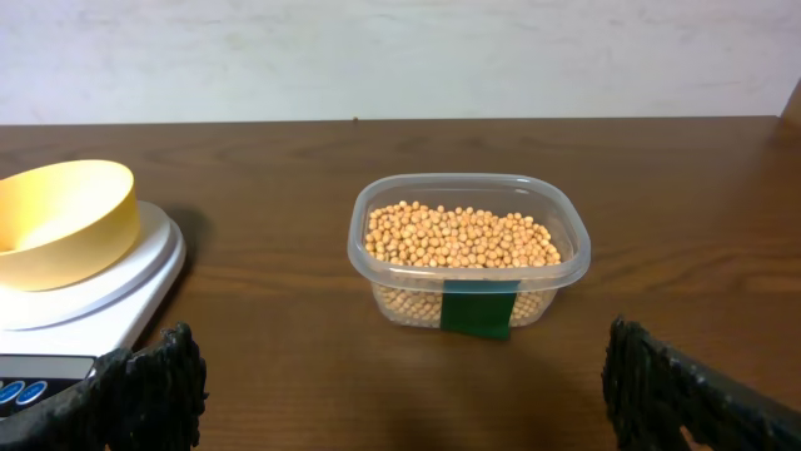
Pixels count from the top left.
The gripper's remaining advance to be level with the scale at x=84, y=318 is 157 millimetres.
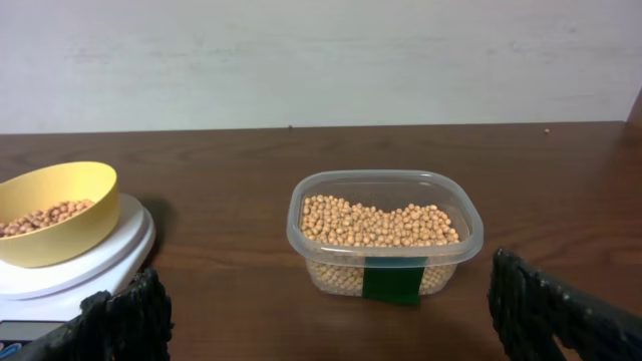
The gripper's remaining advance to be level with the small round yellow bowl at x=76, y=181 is 235 millimetres.
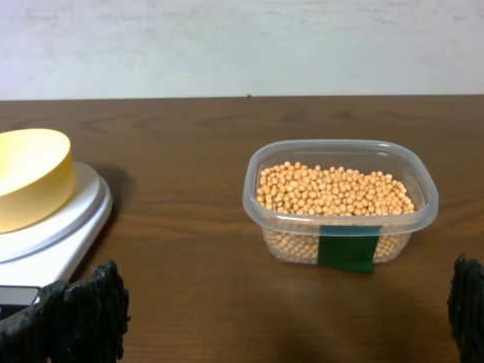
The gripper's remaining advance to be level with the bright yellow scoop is 234 millimetres.
